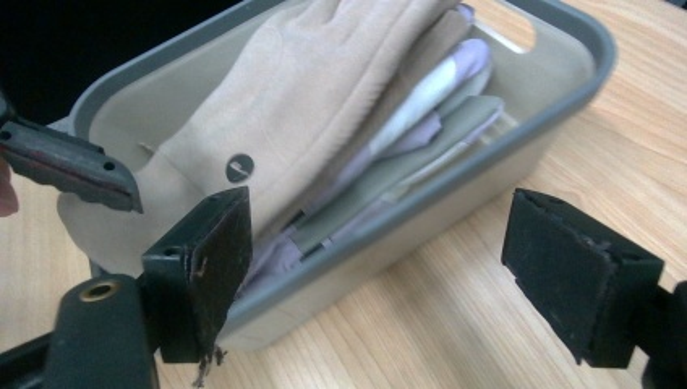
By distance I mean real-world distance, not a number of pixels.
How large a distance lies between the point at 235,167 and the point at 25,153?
76 millimetres

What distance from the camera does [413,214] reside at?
151 millimetres

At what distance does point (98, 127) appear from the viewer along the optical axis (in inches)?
9.09

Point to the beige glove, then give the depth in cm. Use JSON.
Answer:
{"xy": [268, 122], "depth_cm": 16.8}

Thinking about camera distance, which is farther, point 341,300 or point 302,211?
point 341,300

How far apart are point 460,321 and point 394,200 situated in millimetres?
79

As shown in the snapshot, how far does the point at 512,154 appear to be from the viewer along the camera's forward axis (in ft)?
0.570

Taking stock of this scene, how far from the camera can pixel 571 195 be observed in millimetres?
224

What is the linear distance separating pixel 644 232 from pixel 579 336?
0.188 metres

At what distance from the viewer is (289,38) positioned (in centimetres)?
18.4

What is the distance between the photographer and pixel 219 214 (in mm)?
76

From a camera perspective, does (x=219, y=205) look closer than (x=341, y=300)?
Yes

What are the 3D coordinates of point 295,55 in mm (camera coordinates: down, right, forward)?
(-69, -24, 177)

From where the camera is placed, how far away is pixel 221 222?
0.074m

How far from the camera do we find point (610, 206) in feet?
0.709

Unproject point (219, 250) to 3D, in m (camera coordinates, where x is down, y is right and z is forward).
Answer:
(0.012, -0.026, 0.073)

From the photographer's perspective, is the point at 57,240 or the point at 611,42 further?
the point at 57,240

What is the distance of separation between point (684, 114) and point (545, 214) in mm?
251
